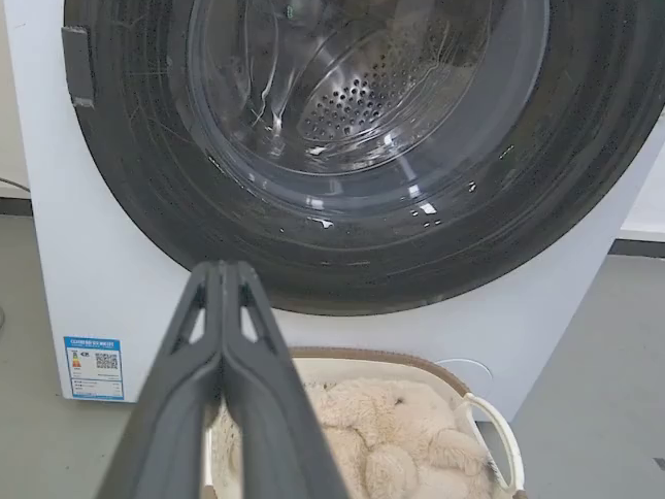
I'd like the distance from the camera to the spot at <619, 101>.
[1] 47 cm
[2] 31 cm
[1]
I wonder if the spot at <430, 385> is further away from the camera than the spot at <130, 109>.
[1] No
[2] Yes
[2]
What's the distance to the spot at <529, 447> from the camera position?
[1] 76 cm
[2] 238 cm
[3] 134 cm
[1]
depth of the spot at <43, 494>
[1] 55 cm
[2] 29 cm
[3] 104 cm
[1]
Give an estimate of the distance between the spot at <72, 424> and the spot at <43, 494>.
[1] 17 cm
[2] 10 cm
[2]
